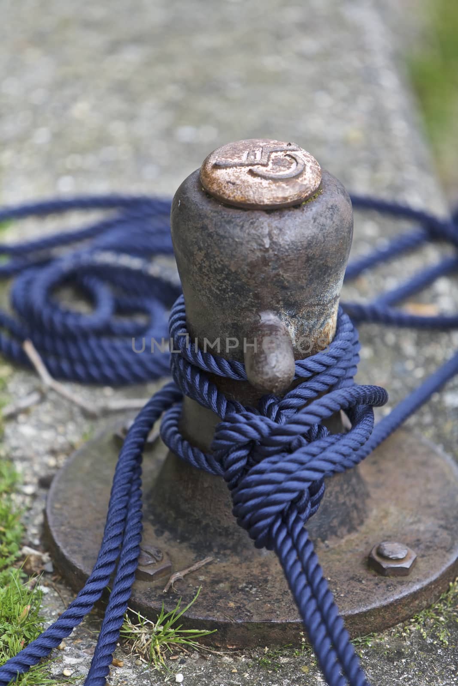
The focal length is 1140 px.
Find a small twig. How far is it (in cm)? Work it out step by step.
Pixel: (71, 395)
Edge pixels: (24, 351), (139, 409)
Apparent size = √((139 − 24)² + (409 − 351)²) = 129 px
Real size ≈ 12.8 cm
Depth = focal length × real size ÷ apparent size = 1140 × 12.8 ÷ 129 = 113.1 cm
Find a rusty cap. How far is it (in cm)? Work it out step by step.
Pixel: (261, 174)
Edge pixels: (200, 173), (320, 176)
Apparent size = √((320 − 200)² + (176 − 173)²) = 120 px
Real size ≈ 8.4 cm
Depth = focal length × real size ÷ apparent size = 1140 × 8.4 ÷ 120 = 79.8 cm
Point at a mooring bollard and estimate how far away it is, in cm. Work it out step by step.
Pixel: (255, 308)
Edge pixels: (221, 548), (272, 143)
Apparent size = √((272 − 221)² + (548 − 143)²) = 408 px
Real size ≈ 29.0 cm
Depth = focal length × real size ÷ apparent size = 1140 × 29.0 ÷ 408 = 81.0 cm
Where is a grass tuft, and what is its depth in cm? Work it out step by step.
Pixel: (161, 634)
Edge pixels: (123, 638), (215, 629)
Apparent size = √((215 − 123)² + (638 − 629)²) = 92 px
Real size ≈ 6.8 cm
Depth = focal length × real size ÷ apparent size = 1140 × 6.8 ÷ 92 = 84.3 cm
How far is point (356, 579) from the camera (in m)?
0.87
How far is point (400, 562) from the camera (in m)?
0.88
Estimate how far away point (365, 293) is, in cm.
131.1
